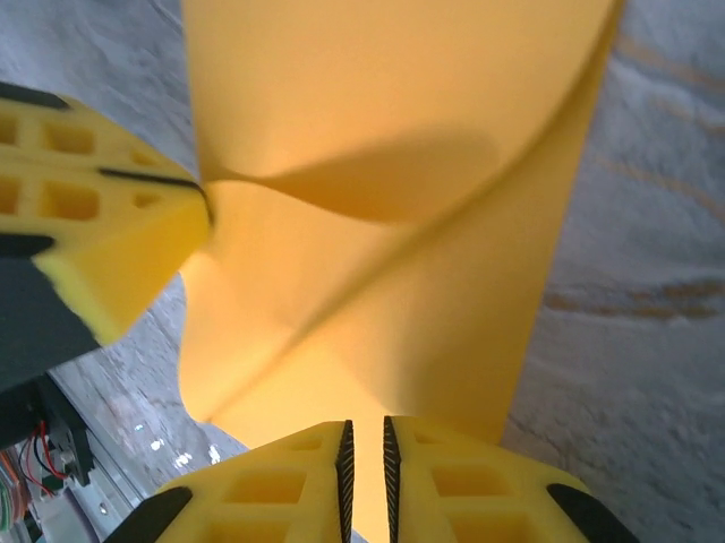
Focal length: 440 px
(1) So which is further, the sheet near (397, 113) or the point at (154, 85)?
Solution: the point at (154, 85)
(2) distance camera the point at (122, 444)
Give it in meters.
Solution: 0.271 meters
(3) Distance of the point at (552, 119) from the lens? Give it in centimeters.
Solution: 6.3 centimeters
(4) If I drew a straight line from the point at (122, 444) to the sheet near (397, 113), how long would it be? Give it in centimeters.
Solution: 28.1 centimeters
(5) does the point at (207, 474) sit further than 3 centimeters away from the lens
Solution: yes
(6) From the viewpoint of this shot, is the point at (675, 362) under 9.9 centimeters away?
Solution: yes
